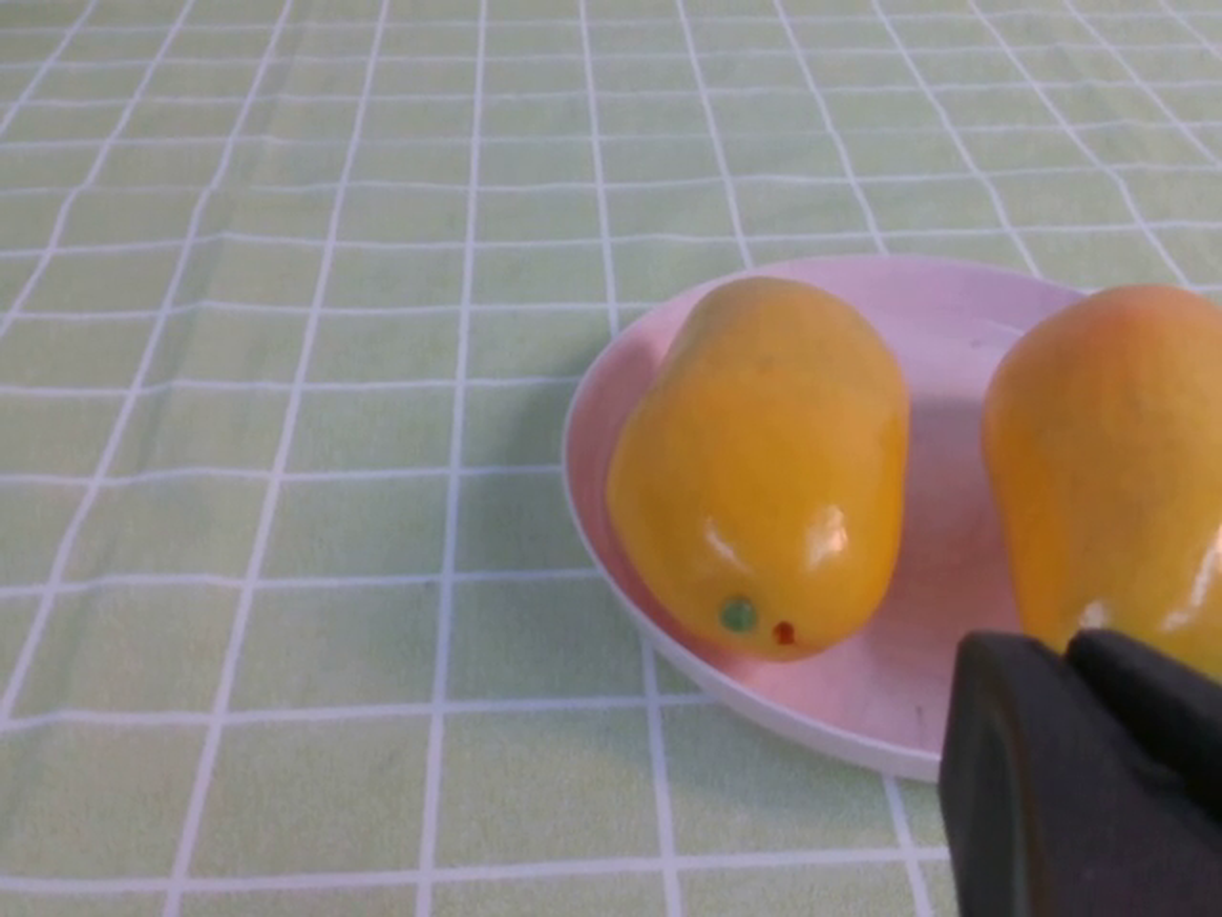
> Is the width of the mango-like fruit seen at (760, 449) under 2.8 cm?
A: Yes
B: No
B
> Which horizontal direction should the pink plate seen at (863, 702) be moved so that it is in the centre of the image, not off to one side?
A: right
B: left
B
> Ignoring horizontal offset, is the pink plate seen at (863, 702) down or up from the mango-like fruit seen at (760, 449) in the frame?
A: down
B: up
A
